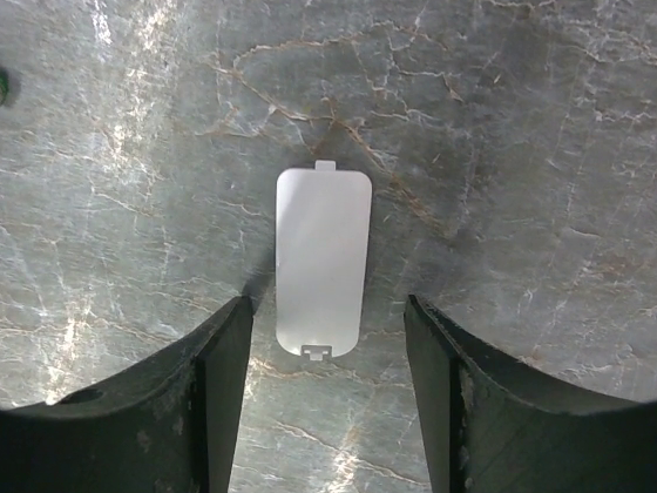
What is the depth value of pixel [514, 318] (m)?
It's 0.154 metres away.

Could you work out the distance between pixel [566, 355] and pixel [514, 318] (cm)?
roughly 2.6 centimetres

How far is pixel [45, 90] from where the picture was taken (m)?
Estimated at 0.124 metres.

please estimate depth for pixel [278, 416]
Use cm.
Pixel [278, 416] sits about 17.4 centimetres away.

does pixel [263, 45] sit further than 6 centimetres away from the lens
Yes

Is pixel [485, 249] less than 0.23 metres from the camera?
Yes

